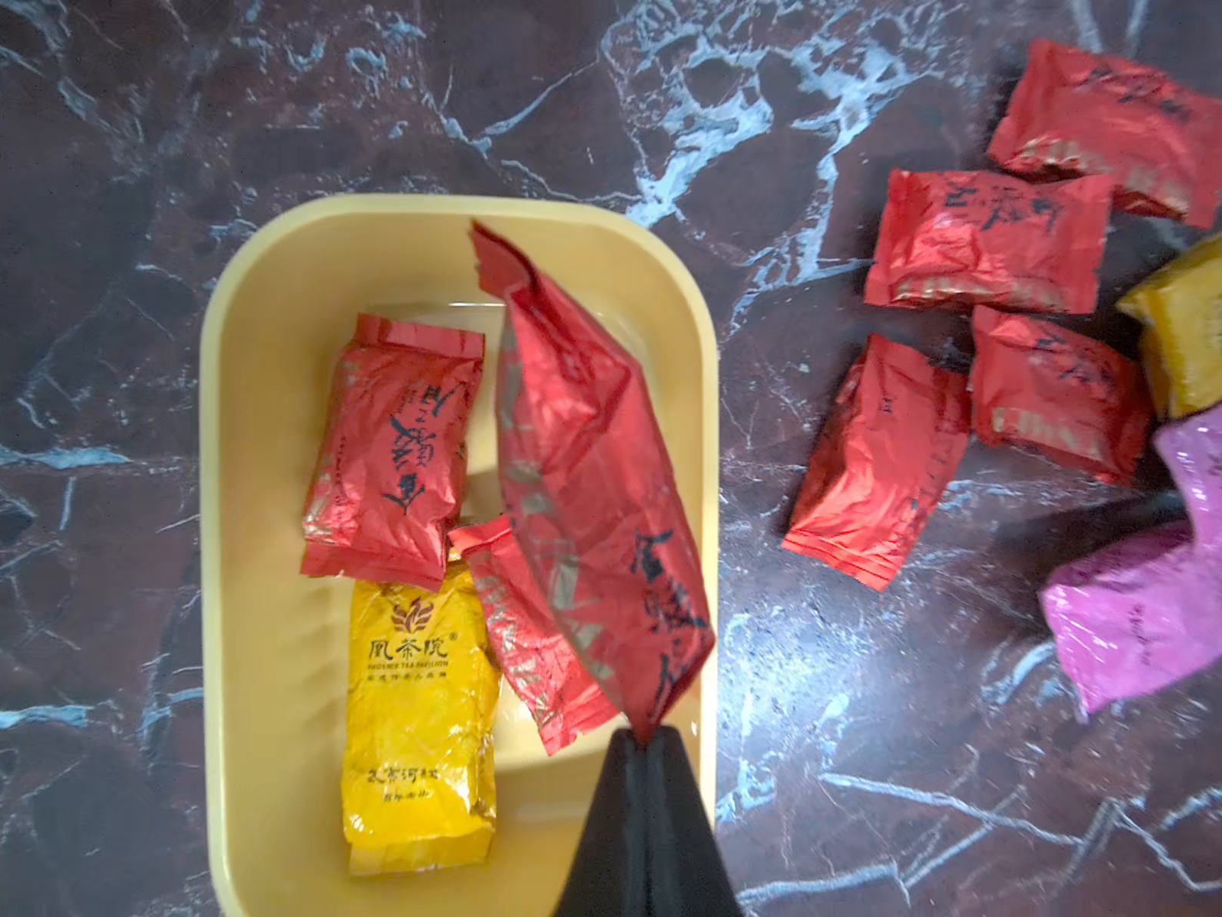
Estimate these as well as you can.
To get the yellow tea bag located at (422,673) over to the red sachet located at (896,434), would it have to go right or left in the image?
right
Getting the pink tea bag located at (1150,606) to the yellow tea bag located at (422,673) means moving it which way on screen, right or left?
left
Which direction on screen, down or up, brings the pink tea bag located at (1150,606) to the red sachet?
up
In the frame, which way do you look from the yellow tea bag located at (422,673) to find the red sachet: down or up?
up
